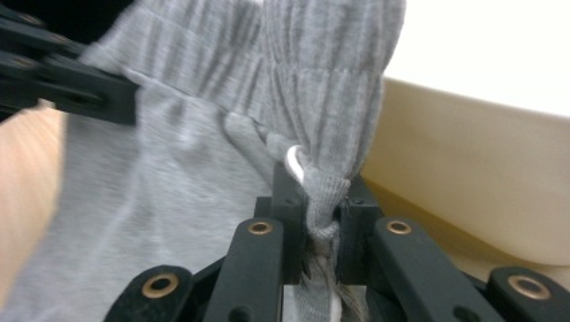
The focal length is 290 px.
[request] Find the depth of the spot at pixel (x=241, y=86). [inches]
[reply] roughly 5.7 inches
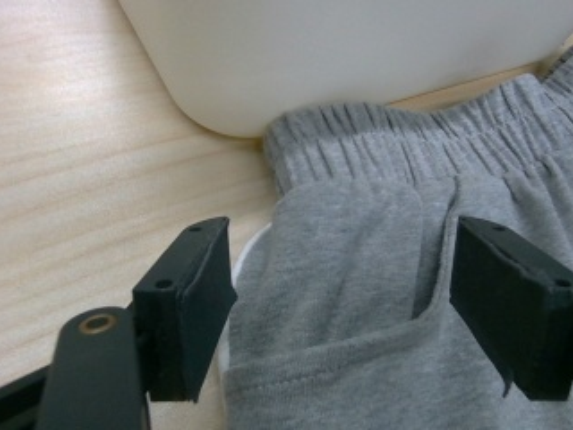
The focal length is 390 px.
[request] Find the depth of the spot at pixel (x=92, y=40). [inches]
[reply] roughly 7.4 inches
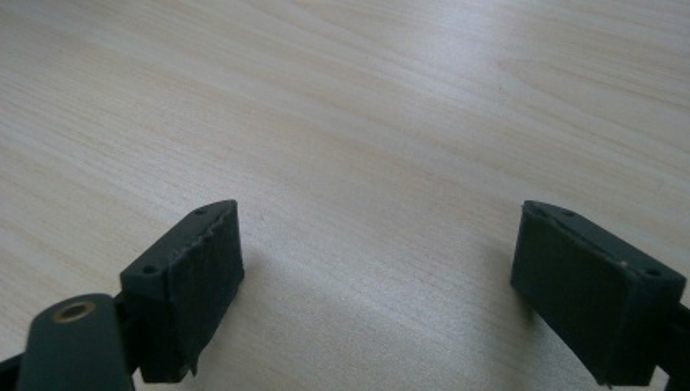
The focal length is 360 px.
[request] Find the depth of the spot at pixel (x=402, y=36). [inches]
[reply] roughly 6.1 inches
